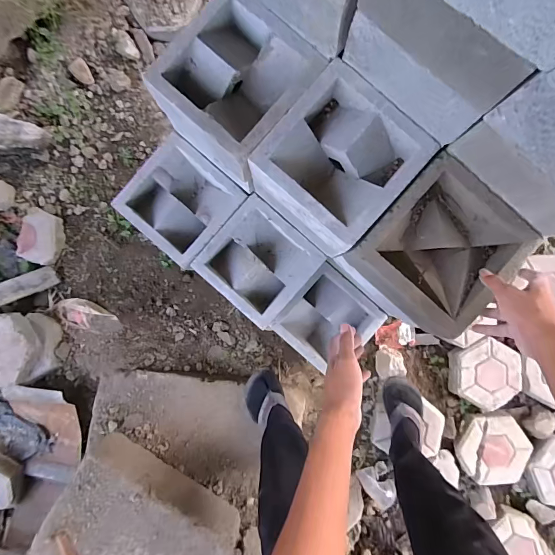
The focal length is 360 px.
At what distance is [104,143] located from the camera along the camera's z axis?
1126 mm

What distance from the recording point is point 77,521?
2.665 feet

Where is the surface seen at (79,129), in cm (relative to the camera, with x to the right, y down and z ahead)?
(-61.5, -45.7, 111.7)

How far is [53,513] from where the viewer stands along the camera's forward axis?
2.687 feet

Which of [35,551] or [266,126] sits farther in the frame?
[35,551]

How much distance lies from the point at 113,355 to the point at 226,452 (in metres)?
0.435

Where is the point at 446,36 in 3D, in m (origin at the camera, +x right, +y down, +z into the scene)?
(0.170, -0.242, 0.370)

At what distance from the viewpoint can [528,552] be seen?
1.061 metres

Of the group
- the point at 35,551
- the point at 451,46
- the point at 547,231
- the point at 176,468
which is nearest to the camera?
the point at 451,46

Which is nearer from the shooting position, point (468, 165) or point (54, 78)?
point (468, 165)

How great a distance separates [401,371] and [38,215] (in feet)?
3.872

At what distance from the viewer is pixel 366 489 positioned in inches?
43.13

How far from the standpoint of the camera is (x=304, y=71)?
0.544m

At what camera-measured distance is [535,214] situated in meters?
0.512

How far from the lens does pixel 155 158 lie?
0.739 metres

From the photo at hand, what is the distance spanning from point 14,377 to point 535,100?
127.0 cm

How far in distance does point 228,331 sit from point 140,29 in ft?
3.126

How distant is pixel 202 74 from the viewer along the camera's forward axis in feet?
1.856

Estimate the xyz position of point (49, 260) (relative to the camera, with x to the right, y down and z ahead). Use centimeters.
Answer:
(-69.5, -5.2, 109.1)

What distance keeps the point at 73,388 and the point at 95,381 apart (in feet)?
0.258

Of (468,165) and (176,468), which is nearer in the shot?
(468,165)

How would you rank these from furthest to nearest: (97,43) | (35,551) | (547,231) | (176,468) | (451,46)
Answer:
(97,43)
(176,468)
(35,551)
(547,231)
(451,46)

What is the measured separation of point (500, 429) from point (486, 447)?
0.069 metres
